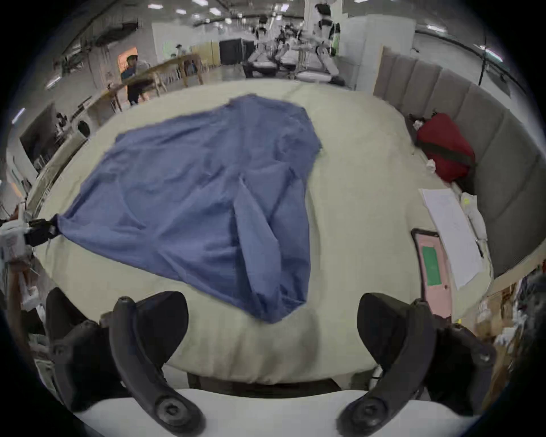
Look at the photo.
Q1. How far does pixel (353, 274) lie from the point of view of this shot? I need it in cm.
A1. Around 16.2 centimetres.

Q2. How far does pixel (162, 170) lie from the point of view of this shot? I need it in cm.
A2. Around 23.8 centimetres.

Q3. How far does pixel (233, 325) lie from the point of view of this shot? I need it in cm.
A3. Around 13.4 centimetres.

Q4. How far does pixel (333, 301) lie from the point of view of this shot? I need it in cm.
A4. Around 14.8 centimetres.

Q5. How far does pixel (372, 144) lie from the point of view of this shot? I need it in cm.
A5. Around 30.8 centimetres.

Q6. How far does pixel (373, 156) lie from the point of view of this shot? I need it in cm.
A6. Around 28.2 centimetres.

